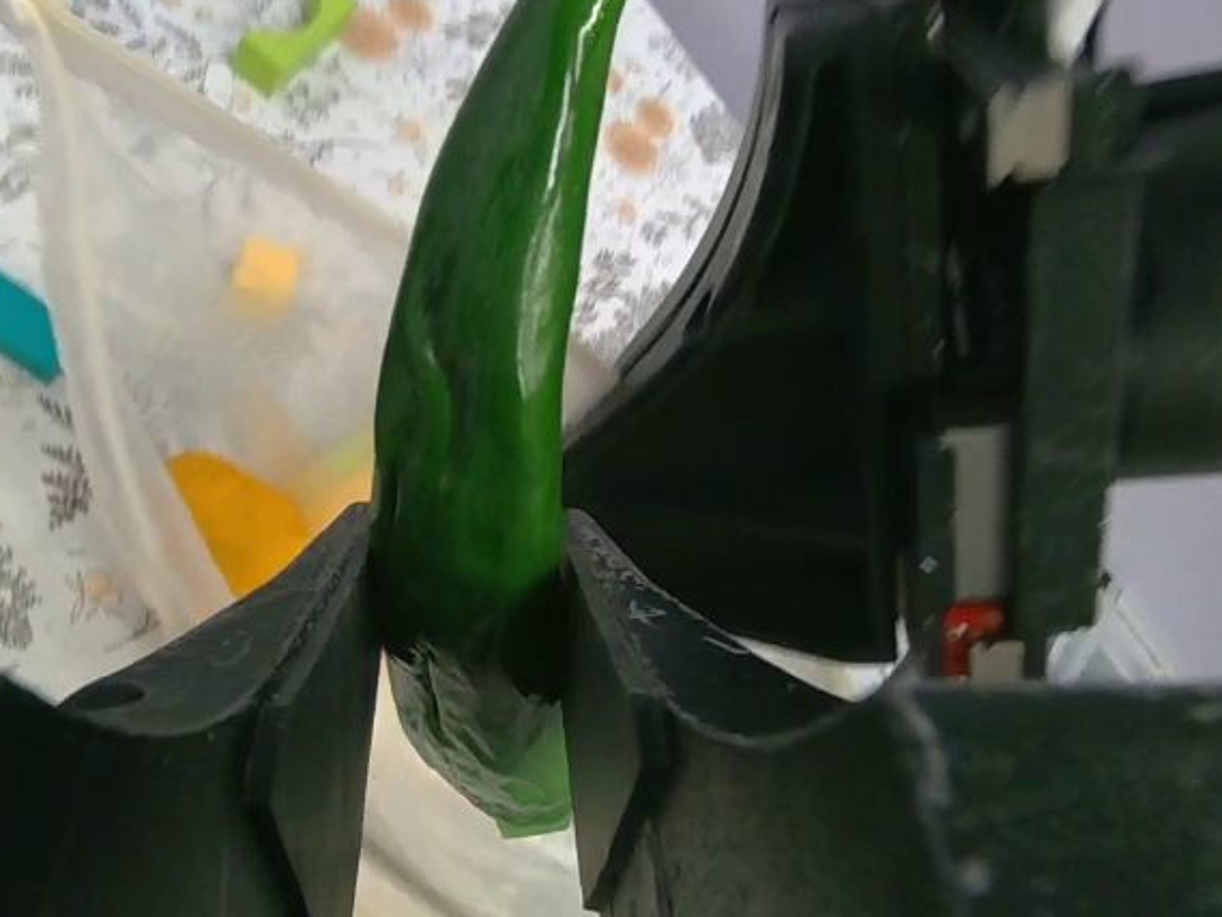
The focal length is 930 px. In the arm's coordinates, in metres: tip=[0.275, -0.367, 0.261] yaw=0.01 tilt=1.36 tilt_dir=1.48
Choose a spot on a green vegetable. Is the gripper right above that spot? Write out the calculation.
Green vegetable: at (467, 531)
Going straight down, the gripper lands at: (178, 724)
Gap right in the image ≈ -0.014 m (as if seen from straight overhead; perspective puts the point's pixel right of the landing spot)
Gap up in the image ≈ -0.013 m (as if seen from straight overhead; perspective puts the point's pixel above the landing spot)
Image right, in the arm's axes = (cos(yaw), sin(yaw)) = (cos(0.01), sin(0.01)) = (1.000, 0.010)
Image up, in the arm's axes = (-sin(yaw), cos(yaw)) = (-0.010, 1.000)
Move = gap right · image right + gap up · image up = -0.014 · (1.000, 0.010) + (-0.013) · (-0.010, 1.000) = (-0.014, -0.013) m
Target = tip + move = (0.275, -0.367) + (-0.014, -0.013) = (0.261, -0.380) m
Distance to move = √((-0.014)² + (-0.013)²) = 0.019 m
Lined up (within 0.02 m)? 0.019 < 0.02, so yes
